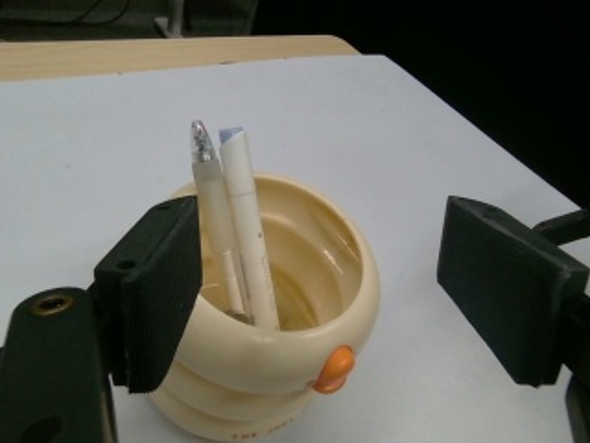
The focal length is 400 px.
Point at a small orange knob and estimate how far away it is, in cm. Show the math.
Location: (340, 364)
Edge pixels: (325, 392), (348, 346)
Size in the image = √((348 - 325)² + (392 - 346)²) = 51 px
True size ≈ 1.9 cm
Distance = focal length · true size / size in the image = 400 · 1.9 / 51 = 14.9 cm
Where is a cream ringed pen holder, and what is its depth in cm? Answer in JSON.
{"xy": [249, 373], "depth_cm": 13.6}
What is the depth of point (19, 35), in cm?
148.1
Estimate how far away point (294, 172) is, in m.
0.353
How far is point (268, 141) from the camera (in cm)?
37.1
